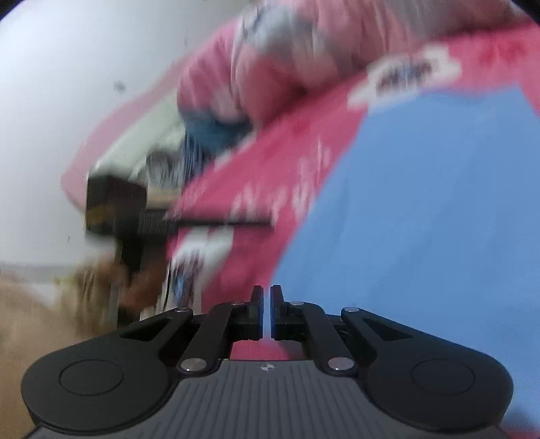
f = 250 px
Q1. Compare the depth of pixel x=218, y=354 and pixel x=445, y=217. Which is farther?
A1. pixel x=445, y=217

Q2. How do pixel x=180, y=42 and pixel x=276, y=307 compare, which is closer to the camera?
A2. pixel x=276, y=307

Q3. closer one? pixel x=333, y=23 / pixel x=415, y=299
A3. pixel x=415, y=299

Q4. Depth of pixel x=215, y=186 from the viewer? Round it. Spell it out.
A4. fifty-eight centimetres

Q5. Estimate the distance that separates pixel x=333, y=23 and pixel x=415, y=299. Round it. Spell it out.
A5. fifty-four centimetres

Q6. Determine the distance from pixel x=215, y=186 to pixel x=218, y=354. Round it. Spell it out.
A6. fifty-five centimetres

